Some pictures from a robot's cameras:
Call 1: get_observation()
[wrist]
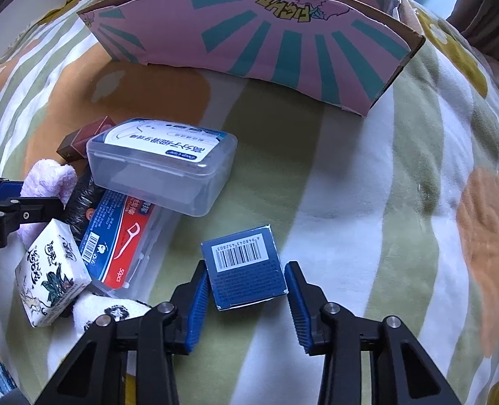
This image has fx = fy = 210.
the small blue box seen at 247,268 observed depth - 10.2 centimeters
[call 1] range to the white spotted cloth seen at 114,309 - 8.6 centimeters
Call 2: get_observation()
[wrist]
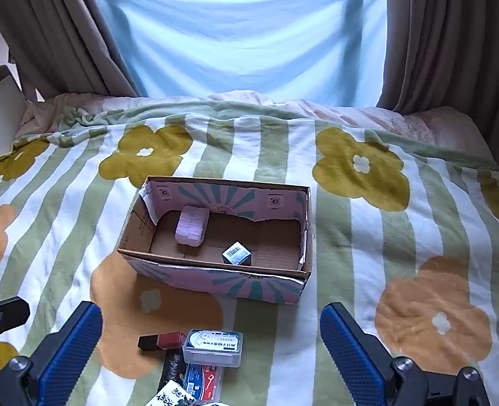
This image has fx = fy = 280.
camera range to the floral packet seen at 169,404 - 28.6 centimeters
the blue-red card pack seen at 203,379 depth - 34.0 centimeters
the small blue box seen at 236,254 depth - 48.0 centimeters
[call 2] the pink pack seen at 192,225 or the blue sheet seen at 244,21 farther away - the blue sheet
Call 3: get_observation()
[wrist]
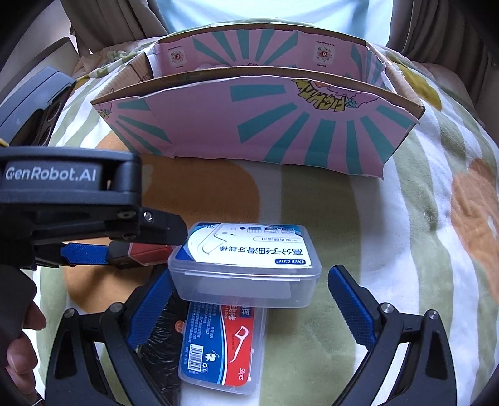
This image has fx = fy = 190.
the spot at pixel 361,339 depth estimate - 6.2 centimeters
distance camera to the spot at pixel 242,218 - 16.1 centimeters
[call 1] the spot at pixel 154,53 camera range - 16.2 centimeters
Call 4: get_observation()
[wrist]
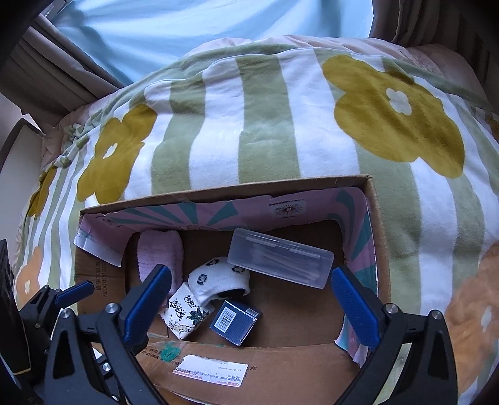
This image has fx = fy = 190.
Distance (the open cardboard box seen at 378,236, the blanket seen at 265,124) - 21.4 centimeters
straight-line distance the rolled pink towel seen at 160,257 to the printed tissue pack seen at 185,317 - 7.7 centimeters
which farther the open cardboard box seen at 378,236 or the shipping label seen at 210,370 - the shipping label
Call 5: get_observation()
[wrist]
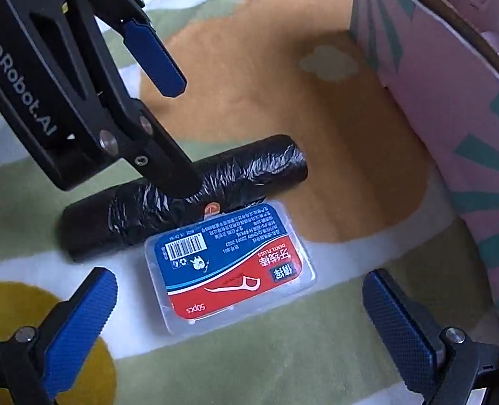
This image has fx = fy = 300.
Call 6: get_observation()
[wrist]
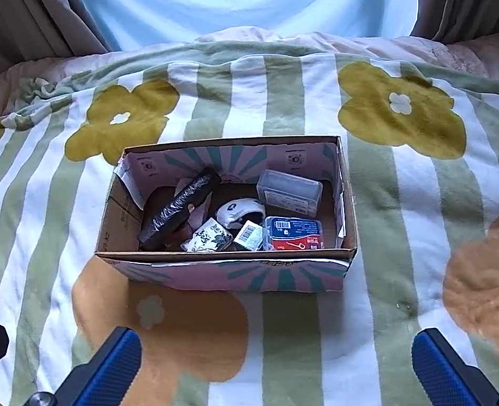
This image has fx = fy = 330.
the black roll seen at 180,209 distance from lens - 44.5 centimeters
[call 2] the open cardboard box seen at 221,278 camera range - 42.3 centimeters
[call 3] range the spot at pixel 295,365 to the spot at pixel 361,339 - 7.1 centimeters
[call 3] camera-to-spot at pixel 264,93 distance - 11.6 centimeters
